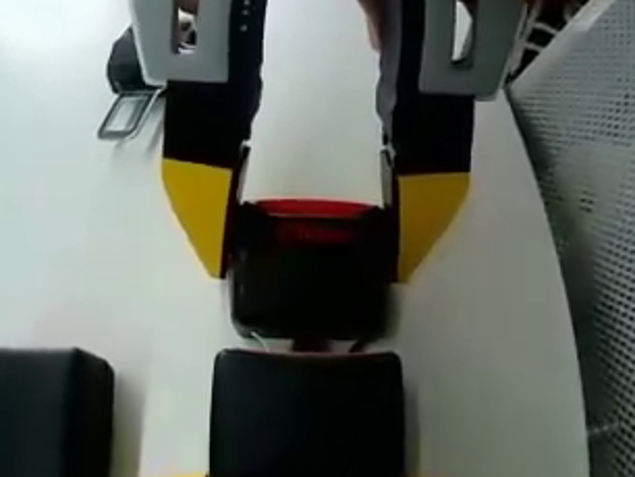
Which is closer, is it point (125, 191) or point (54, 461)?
point (54, 461)

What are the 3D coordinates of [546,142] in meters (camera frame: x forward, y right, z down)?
(0.199, 0.117, -0.051)

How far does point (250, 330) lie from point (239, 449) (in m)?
0.04

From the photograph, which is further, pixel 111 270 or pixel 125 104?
pixel 125 104

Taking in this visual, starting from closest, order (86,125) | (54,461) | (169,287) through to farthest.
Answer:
(54,461) → (169,287) → (86,125)

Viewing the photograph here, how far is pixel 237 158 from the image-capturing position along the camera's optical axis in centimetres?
11.7

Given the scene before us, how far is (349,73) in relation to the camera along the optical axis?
0.685 ft

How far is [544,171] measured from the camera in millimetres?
199

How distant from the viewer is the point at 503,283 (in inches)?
6.02

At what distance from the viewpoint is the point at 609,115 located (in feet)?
0.53

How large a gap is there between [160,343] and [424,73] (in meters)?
0.11

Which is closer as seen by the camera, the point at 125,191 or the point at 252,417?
the point at 252,417

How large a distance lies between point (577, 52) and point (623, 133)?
0.05 m

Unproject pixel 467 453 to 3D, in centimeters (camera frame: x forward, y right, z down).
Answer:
(12.1, 4.8, 6.7)

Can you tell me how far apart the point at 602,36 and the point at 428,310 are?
16.0 cm

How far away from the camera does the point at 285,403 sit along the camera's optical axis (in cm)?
9.8

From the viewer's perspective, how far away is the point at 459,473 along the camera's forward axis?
11.7 cm

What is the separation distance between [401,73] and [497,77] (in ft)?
0.09

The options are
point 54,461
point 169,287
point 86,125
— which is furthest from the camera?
point 86,125

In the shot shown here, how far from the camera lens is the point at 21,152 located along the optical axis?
176 mm

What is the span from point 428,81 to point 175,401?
118 millimetres

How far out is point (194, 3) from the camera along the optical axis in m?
0.09

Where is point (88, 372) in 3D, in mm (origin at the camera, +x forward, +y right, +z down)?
(108, -65, 37)
